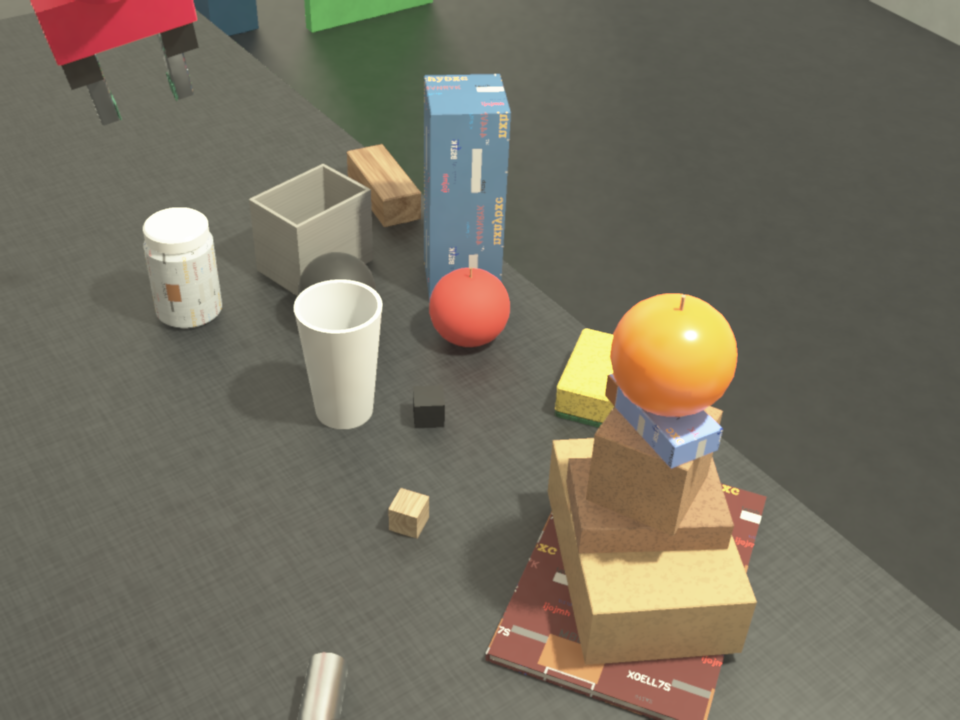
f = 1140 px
The jar at [182, 267] is at a depth of 99.9 cm.
As the crow flies, the cup at [340, 351] to the cube at [408, 513] is 13.8 cm.
Checking the cube at [408, 513] against the bin at [315, 235], the one with less depth is the cube.
Measured point to point, the bin at [315, 235] and the jar at [182, 267] are 12.9 cm apart.
Looking through the camera, the cup at [340, 351] is about 88.8 cm away.
The nearer to the camera, of the spot at pixel [69, 29] and the spot at pixel [741, 500], is the spot at pixel [69, 29].
From where the picture was taken, the spot at pixel [157, 706] is about 74.7 cm away.
